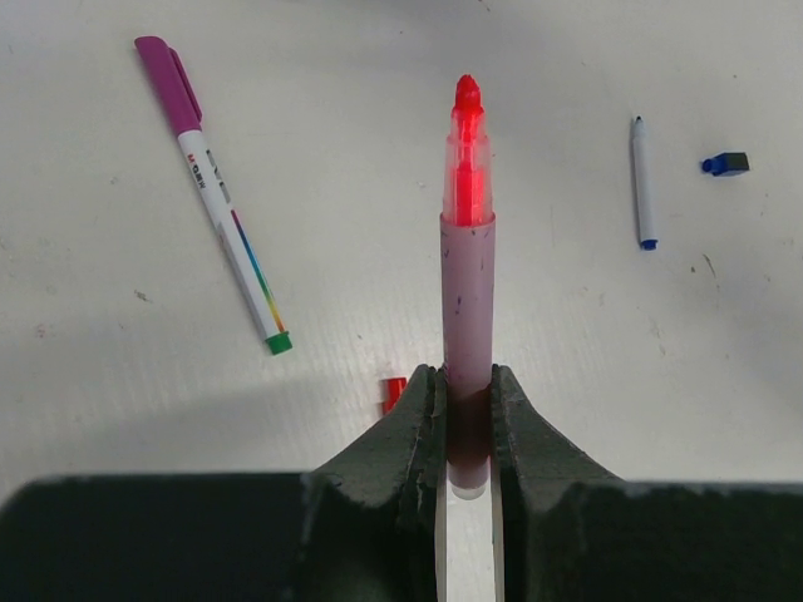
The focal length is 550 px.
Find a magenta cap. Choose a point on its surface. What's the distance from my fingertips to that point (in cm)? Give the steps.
Where the fingertips would meet: at (471, 373), depth: about 14.9 cm
Magenta cap: at (162, 62), depth: about 22.3 cm
Forward = object depth - fingertip depth = 22.3 - 14.9 = 7.4 cm
Right of the fingertips: about -12.9 cm
Down from the fingertips: about -11.9 cm
Distance = sqrt(forward^2 + right^2 + down^2) = sqrt(7.4^2 + (-12.9)^2 + (-11.9)^2) = 19.0 cm
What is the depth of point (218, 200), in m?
0.225
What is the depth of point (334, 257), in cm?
25.1
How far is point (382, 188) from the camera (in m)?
0.266
